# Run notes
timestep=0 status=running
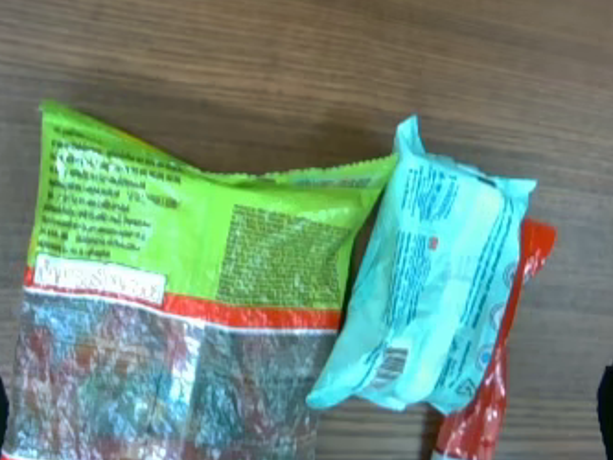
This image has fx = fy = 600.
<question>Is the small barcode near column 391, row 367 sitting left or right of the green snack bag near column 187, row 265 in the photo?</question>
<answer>right</answer>
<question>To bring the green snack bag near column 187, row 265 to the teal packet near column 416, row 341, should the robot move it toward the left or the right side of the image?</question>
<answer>right</answer>
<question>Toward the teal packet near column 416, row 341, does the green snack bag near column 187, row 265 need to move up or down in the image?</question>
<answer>down</answer>
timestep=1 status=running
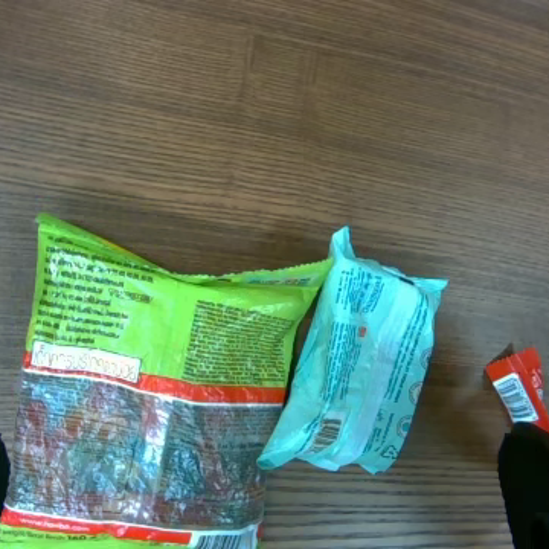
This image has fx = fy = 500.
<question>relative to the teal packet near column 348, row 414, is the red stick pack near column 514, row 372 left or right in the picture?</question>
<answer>right</answer>
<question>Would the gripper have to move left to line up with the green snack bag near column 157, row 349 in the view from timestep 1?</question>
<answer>yes</answer>
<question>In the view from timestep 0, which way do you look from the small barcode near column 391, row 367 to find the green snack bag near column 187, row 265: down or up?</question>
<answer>up</answer>
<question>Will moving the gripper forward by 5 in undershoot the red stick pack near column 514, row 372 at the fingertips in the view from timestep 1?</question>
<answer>yes</answer>
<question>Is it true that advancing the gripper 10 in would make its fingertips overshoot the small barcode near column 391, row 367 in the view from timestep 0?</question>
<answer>yes</answer>
